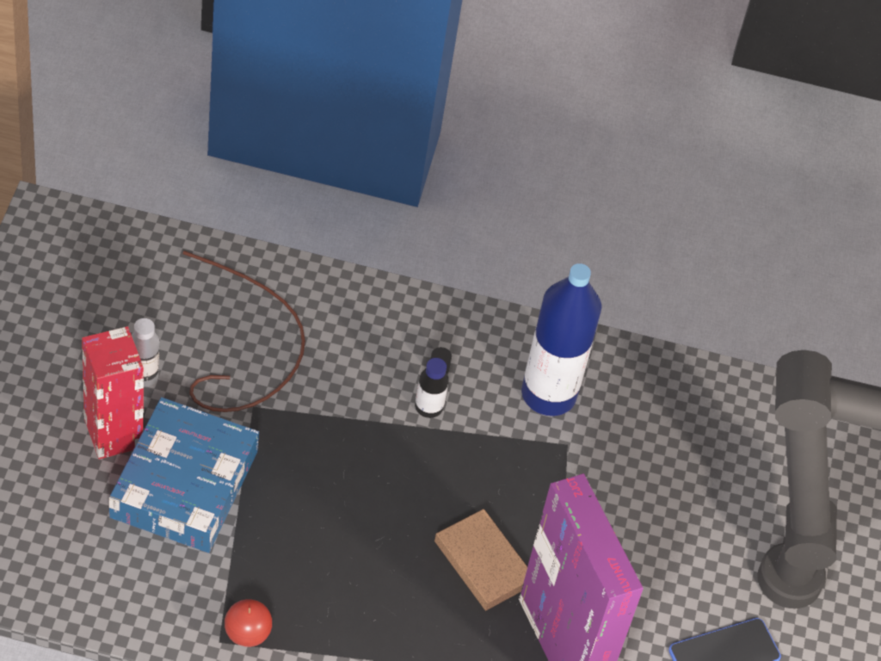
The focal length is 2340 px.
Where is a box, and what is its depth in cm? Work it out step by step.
Pixel: (183, 474)
Edge pixels: (155, 533), (211, 415)
Size in pixels = √((211 - 155)² + (533 - 415)²) = 131 px
Real size ≈ 19.8 cm
Depth = focal length · real size / size in pixels = 2340 · 19.8 / 131 = 353.7 cm
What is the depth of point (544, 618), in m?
3.339
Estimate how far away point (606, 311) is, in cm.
482.5
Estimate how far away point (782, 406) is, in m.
3.070
